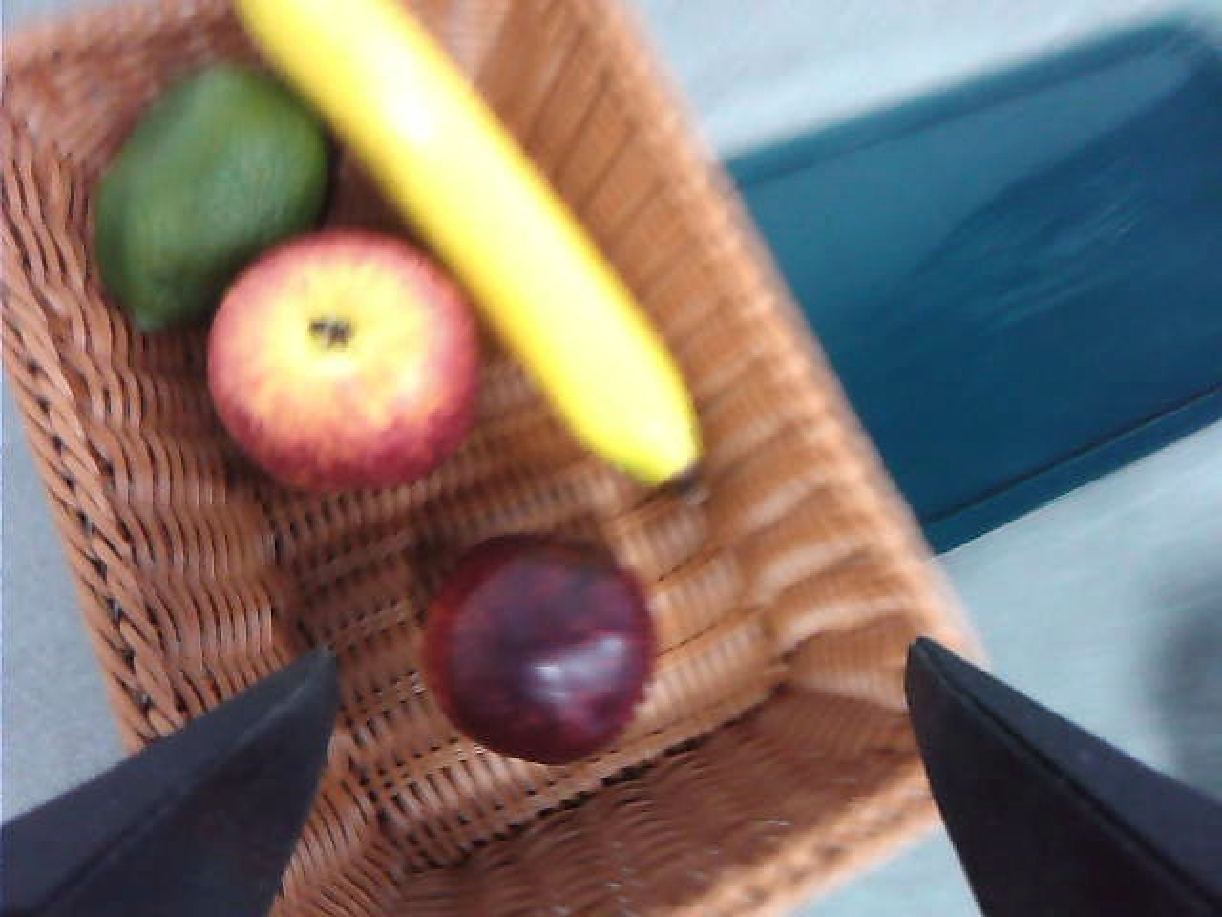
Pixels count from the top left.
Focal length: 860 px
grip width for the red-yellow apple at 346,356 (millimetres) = 69
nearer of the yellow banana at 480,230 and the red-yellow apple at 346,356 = red-yellow apple
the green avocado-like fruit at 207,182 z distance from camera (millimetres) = 241
